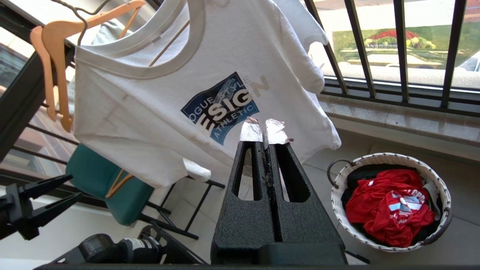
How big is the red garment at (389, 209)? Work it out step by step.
True size ≈ 28.5 cm
Endpoints: (373, 236), (414, 171)
Size in pixels = √((414 - 373)² + (236 - 171)²) = 77 px
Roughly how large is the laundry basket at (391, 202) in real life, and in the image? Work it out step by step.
True size ≈ 35.3 cm
Endpoints: (383, 153), (399, 251)
Size in pixels = √((399 - 383)² + (251 - 153)²) = 99 px
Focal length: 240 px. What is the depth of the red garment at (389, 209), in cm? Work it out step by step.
Depth = focal length · true size / size in pixels = 240 · 28.5 / 77 = 88.8 cm
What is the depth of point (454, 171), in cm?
103.7
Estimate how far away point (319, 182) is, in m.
1.347
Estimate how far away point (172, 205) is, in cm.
182.1
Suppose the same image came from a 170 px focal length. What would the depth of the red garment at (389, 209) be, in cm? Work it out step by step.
Depth = focal length · true size / size in pixels = 170 · 28.5 / 77 = 62.9 cm
